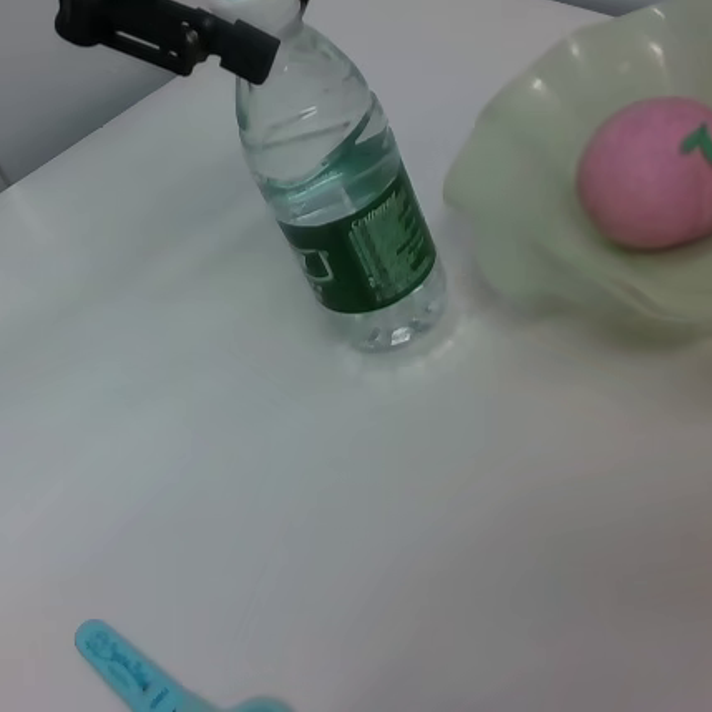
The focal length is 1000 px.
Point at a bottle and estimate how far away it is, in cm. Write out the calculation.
Pixel: (326, 163)
Edges: (259, 188), (387, 124)
Size in pixels = √((387 - 259)² + (188 - 124)²) = 143 px
Real size ≈ 5.8 cm
Depth = focal length · real size / size in pixels = 1000 · 5.8 / 143 = 40.6 cm
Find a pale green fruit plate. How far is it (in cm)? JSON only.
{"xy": [538, 251], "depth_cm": 44.0}
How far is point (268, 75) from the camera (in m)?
0.390
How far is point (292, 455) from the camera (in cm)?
45.3
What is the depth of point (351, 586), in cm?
38.9
